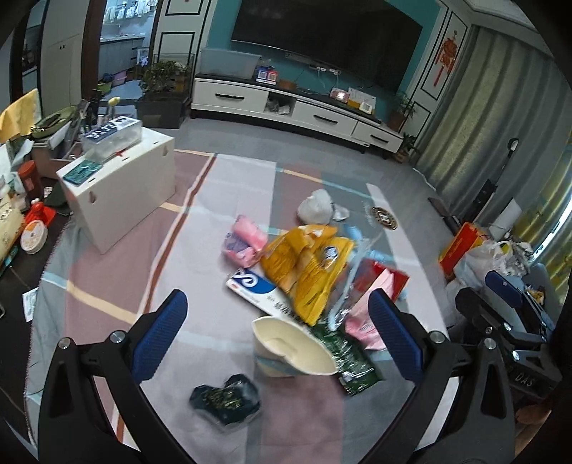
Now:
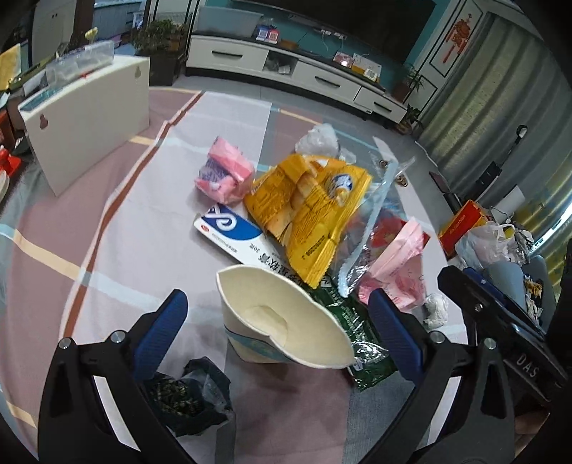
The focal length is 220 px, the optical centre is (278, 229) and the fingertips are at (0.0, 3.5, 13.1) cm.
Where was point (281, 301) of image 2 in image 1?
[290, 335]
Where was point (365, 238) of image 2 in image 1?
[346, 291]
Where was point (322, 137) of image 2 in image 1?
[318, 204]
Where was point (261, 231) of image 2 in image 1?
[275, 286]
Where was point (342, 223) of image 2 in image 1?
[330, 281]
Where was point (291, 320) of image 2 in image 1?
[297, 346]
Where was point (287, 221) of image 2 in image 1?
[294, 281]
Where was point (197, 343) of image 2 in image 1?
[234, 365]
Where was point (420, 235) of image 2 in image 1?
[390, 282]
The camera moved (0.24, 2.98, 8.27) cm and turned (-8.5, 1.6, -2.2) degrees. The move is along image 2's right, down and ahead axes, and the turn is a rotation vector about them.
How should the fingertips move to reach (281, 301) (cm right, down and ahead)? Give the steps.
Match in image 1: (290, 335)
Lens distortion: small
With the camera's turn undone = (290, 335) rotated by (8.5, -1.6, 2.2) degrees = (280, 297)
Disparity in y = 297 - 301 = -4 px, too small to triangulate
Depth ≈ 11.8 cm
Right of the camera = (x - centre x) × depth / focal length = (281 - 278) × 11.8 / 220 = 0.2 cm
Down from the camera = (y - centre y) × depth / focal length = (301 - 229) × 11.8 / 220 = 3.9 cm
From the fingertips = (right, down, depth) - fingertips = (0.2, 3.9, 11.8) - (0.0, 3.5, 13.1) = (0.2, 0.4, -1.3) cm
Between the fingers? yes
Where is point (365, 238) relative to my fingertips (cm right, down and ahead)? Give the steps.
Match in image 1: (346, 291)
Lens distortion: small
With the camera's turn undone = (346, 291) rotated by (8.5, -1.6, 2.2) degrees = (336, 259)
Disparity in x = 336 - 365 = -29 px
Pixels from centre = 336 - 278 = 58 px
Depth = (focal length × move right - pixels from centre × move ahead) / disparity = (220 × 0.24 - 58 × 8.27) / (-29) = (52.8 - 479.66) / (-29) = -426.86 / (-29) = 14.7 cm
Right of the camera ≈ 6.2 cm
Down from the camera ≈ 0.7 cm
From the fingertips = (right, down, depth) - fingertips = (6.2, 0.7, 14.7) - (0.0, 3.5, 13.1) = (6.2, -2.8, 1.6) cm
Between the fingers? no
